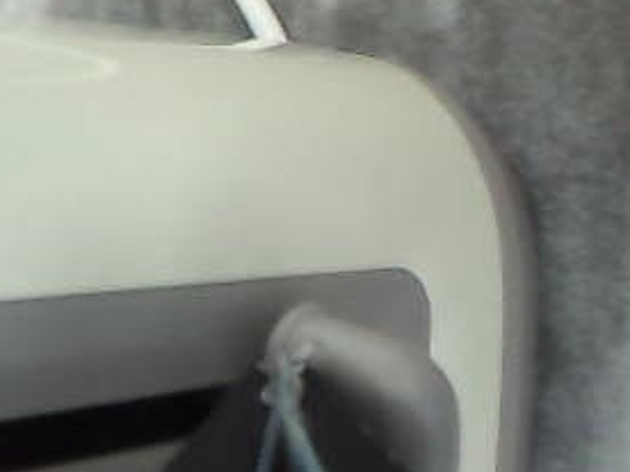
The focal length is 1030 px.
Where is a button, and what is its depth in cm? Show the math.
Pixel: (354, 354)
Opposite edges: (283, 317), (461, 448)
Size in the image = sqrt((461 - 283)^2 + (448 - 317)^2) = 221 px
Real size ≈ 3.0 cm
Depth = focal length * real size / size in the image = 1030 * 3.0 / 221 = 14.0 cm
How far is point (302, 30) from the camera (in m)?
0.24
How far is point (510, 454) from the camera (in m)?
0.19
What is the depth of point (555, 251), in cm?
18.9
